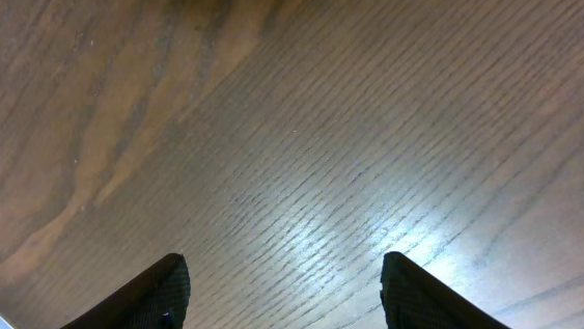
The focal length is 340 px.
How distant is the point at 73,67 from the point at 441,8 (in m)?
0.188

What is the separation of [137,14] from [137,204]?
0.107 metres

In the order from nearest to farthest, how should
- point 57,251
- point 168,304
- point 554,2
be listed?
point 168,304 < point 554,2 < point 57,251

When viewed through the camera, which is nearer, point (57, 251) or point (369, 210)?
point (369, 210)

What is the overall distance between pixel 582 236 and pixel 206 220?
210 mm

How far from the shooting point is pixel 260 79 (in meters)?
0.171

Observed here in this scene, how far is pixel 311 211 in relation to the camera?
194 millimetres

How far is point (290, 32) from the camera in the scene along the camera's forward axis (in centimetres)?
16.2

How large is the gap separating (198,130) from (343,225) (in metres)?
0.098

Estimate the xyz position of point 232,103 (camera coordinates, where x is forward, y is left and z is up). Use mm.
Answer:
(176, 31, 32)

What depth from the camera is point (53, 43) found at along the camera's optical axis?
17.0 cm

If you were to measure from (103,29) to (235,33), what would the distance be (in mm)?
69

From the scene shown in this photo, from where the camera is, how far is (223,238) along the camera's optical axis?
204mm

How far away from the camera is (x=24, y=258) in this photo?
219 millimetres

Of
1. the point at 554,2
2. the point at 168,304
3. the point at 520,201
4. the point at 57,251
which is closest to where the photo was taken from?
the point at 168,304

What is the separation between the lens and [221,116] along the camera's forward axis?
178mm

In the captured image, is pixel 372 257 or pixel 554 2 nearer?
pixel 554 2

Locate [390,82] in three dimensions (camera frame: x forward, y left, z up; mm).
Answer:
(168, -49, 41)

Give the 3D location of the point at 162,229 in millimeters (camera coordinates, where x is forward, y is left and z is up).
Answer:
(204, 80, -40)

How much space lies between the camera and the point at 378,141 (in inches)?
7.01

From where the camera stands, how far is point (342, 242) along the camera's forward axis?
19.9 centimetres

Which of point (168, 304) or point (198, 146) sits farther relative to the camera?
point (198, 146)

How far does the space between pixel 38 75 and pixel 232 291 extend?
0.169 meters
